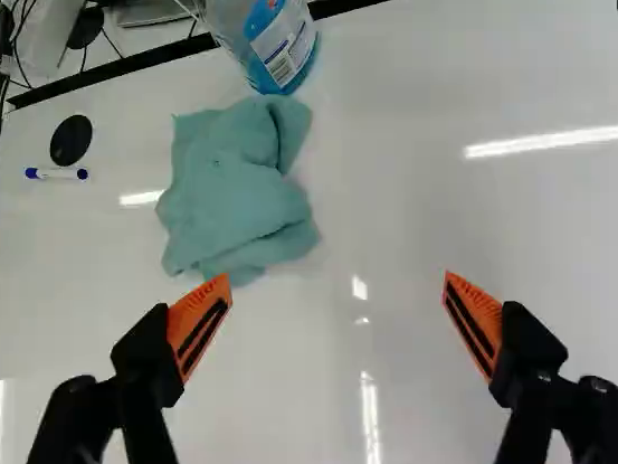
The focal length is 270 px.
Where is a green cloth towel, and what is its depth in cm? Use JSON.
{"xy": [237, 218], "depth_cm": 28.8}
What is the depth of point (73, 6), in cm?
45.0
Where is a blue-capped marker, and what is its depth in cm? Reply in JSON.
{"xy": [38, 173], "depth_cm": 41.3}
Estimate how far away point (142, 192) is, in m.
0.382
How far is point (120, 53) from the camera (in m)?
0.436
